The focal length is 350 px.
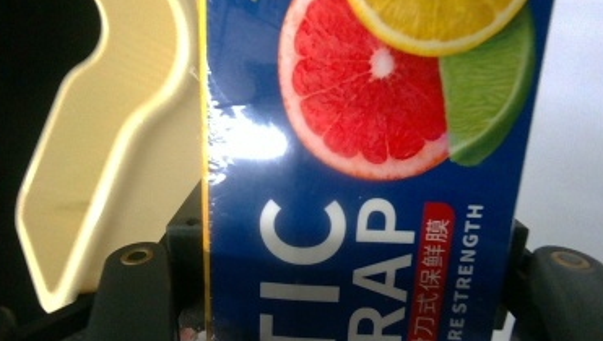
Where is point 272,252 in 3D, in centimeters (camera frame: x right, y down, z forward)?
(-0.6, 1.6, 7.0)

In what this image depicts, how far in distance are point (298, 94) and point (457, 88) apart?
0.092ft

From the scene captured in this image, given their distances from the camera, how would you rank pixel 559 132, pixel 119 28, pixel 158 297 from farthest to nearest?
1. pixel 119 28
2. pixel 559 132
3. pixel 158 297

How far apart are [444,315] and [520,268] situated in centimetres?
1.9

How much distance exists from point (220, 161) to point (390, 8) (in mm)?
41

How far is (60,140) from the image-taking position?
36.2 centimetres

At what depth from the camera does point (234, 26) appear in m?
0.063

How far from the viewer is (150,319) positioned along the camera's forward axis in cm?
5.5

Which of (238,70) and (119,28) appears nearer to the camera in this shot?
(238,70)

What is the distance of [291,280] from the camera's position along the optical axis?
0.071 m

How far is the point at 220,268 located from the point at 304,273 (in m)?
0.017

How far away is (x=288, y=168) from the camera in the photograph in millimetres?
67

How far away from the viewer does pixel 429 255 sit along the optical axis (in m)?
0.069

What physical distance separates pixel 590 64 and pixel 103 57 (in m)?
0.400

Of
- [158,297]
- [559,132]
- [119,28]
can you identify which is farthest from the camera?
[119,28]

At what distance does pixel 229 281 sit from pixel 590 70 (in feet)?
0.779

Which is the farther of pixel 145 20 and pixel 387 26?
pixel 145 20

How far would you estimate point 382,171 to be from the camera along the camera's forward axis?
66 mm

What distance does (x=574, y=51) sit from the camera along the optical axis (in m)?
0.212

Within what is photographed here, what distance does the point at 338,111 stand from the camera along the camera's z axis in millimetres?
64

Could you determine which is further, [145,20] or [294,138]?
[145,20]

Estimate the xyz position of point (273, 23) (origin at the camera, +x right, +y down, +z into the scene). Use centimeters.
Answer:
(-0.5, -2.6, 6.2)

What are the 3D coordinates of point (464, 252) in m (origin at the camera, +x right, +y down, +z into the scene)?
(0.031, 0.016, 0.069)
